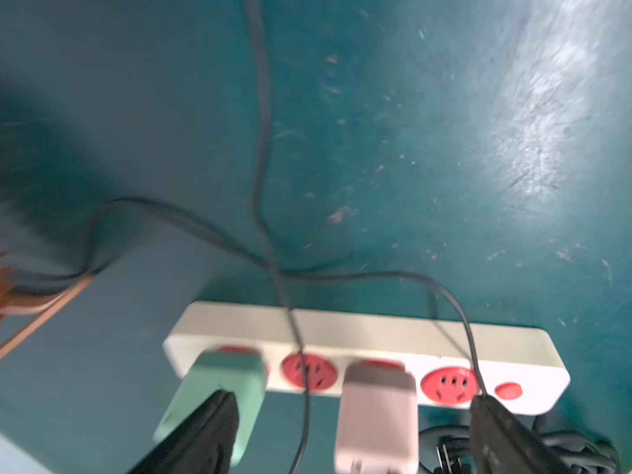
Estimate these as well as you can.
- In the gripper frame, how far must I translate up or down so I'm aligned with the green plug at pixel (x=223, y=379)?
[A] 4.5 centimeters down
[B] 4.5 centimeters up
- [A]
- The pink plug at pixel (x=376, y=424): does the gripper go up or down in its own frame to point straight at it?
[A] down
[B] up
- [A]
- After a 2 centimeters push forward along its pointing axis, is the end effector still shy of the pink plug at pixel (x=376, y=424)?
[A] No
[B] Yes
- [B]
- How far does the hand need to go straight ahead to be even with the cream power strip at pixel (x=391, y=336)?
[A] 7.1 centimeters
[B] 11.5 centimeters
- [A]
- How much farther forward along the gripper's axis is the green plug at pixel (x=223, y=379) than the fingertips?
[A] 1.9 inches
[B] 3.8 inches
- [A]
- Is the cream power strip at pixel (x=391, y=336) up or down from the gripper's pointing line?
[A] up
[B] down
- [B]
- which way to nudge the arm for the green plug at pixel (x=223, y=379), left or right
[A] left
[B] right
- [A]
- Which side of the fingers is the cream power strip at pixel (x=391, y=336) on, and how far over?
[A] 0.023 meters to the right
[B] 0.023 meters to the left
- [A]
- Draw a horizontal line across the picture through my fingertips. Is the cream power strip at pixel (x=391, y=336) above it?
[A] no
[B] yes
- [B]
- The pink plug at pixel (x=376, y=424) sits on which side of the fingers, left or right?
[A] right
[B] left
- [A]
